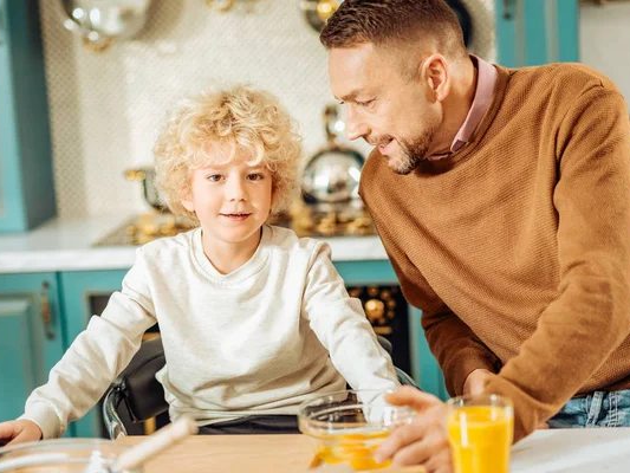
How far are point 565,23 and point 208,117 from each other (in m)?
1.37

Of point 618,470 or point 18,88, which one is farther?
point 18,88

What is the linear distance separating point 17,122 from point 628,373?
2028 mm

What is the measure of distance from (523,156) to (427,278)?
1.01 feet

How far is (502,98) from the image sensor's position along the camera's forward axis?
170cm

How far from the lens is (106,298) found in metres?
2.71

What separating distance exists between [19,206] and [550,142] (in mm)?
1915

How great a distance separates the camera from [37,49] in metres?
3.11

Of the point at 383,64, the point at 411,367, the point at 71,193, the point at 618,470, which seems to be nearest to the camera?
the point at 618,470

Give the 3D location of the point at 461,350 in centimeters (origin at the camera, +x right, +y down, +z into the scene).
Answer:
(28, 22, 177)

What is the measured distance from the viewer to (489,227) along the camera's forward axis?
5.50 feet

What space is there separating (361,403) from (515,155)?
62cm

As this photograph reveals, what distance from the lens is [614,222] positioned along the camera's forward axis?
1396mm

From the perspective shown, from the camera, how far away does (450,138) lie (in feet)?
5.74

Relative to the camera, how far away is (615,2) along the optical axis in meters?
2.93

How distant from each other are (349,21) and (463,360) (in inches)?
25.8

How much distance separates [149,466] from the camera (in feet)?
4.10

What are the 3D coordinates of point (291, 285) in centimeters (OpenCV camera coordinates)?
(-4, 9, 175)

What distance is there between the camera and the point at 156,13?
315 centimetres

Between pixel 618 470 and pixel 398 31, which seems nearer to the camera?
pixel 618 470

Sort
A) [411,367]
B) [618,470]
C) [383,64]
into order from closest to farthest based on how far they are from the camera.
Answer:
[618,470] → [383,64] → [411,367]

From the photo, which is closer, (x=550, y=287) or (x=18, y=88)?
(x=550, y=287)

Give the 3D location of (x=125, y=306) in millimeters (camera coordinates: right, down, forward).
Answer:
(-353, 131, 1728)
